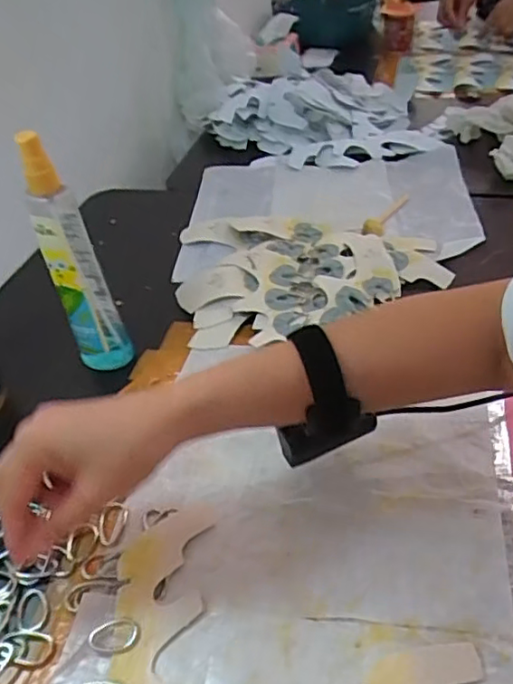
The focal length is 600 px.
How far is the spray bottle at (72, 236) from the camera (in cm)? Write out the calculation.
Opposite edges: (19, 132), (115, 370)
Physical span ≈ 21.7 cm
Apparent span = √((115 - 19)² + (370 - 132)²) = 257 px
Distance = focal length × physical span / apparent span = 600 × 21.7 / 257 = 50.7 cm
